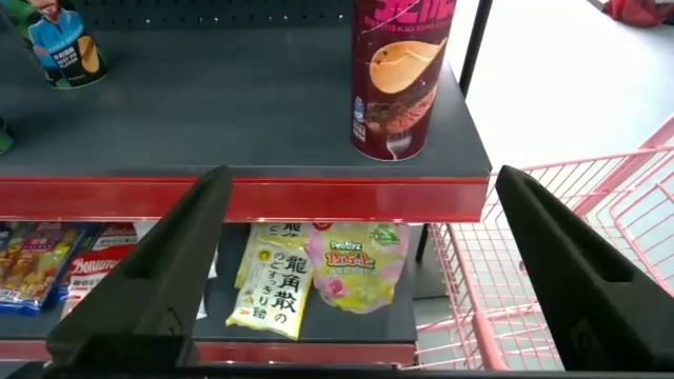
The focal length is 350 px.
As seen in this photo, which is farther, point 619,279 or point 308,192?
point 308,192

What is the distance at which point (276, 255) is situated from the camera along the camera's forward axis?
670 millimetres

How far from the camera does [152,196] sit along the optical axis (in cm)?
29.4

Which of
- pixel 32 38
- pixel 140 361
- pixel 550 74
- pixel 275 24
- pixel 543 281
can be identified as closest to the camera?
pixel 140 361

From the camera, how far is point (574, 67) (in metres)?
2.167

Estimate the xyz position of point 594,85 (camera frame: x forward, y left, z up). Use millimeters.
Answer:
(2040, -1550, 608)

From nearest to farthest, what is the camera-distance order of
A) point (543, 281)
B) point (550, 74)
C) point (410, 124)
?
1. point (543, 281)
2. point (410, 124)
3. point (550, 74)

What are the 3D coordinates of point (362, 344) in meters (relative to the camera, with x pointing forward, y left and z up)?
(0.582, -0.052, -0.261)

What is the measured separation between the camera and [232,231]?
73.8cm

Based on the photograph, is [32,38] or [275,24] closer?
[32,38]

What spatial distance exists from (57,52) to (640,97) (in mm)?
2601

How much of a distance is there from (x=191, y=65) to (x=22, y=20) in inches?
5.91

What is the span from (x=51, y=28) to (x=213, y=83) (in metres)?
0.155

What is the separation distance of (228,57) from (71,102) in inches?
6.92

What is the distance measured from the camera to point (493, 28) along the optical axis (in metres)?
2.488

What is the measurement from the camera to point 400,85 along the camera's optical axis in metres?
0.233

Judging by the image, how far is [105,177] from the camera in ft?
0.968

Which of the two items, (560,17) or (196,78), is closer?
(196,78)

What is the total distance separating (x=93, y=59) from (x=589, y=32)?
3.070 m

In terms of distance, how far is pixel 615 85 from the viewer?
2.033m

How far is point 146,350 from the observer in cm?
6.3

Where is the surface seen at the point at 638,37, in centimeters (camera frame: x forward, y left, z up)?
(236.1, -208.8, 103.0)

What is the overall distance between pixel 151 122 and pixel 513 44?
2625 millimetres
